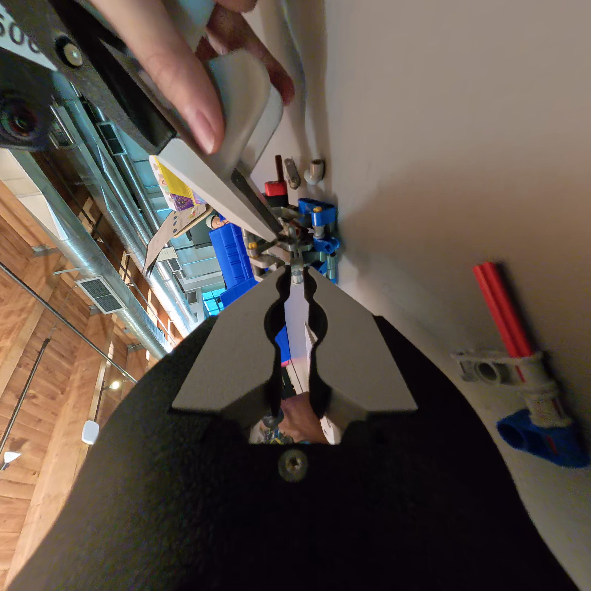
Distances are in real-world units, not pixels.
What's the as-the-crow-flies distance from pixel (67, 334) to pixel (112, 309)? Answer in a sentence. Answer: The segment joining pixel (67, 334) and pixel (112, 309) has a length of 2.4 ft.
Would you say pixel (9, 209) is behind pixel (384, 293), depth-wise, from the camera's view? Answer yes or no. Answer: Yes
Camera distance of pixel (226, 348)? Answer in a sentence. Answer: The distance between the lens and pixel (226, 348) is 0.3 ft.
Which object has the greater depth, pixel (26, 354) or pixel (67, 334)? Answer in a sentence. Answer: Checking pixel (26, 354) against pixel (67, 334), the farther from the camera turns out to be pixel (67, 334).
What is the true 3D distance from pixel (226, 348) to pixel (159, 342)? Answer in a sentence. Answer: The direct distance between pixel (226, 348) and pixel (159, 342) works out to 18.0 ft.
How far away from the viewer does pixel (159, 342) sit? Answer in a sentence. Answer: Along the camera's viewing axis, pixel (159, 342) is 15.8 ft out.
